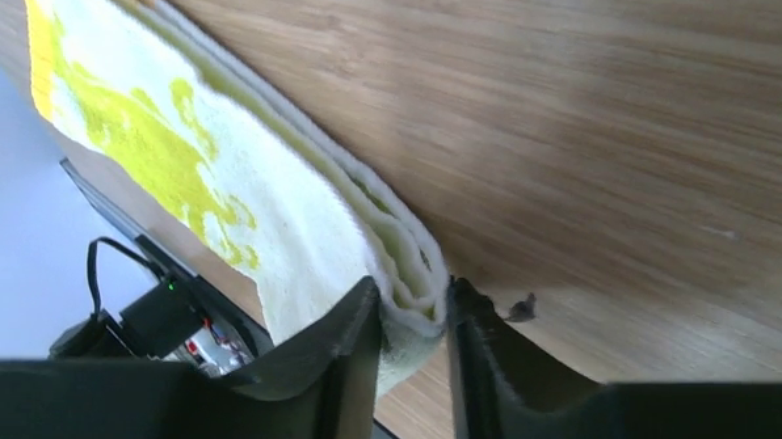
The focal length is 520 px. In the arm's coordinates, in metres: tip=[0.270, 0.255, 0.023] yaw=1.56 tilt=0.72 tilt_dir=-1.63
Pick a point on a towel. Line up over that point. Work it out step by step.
Towel: at (129, 79)
Going straight down, the gripper lands at: (438, 262)
Error right in the image ≈ -0.132 m
Error up in the image ≈ 0.018 m
Image right, in the arm's axes = (cos(yaw), sin(yaw)) = (cos(1.56), sin(1.56)) = (0.011, 1.000)
Image up, in the arm's axes = (-sin(yaw), cos(yaw)) = (-1.000, 0.011)
Move = error right * image right + error up * image up = -0.132 * (0.011, 1.000) + 0.018 * (-1.000, 0.011) = (-0.019, -0.132) m
New position = tip + move = (0.270, 0.255) + (-0.019, -0.132) = (0.251, 0.123) m
Length of the move = sqrt((-0.019)^2 + (-0.132)^2) = 0.133 m
Already lined up (within 0.02 m)? 0.133 >= 0.02, so no
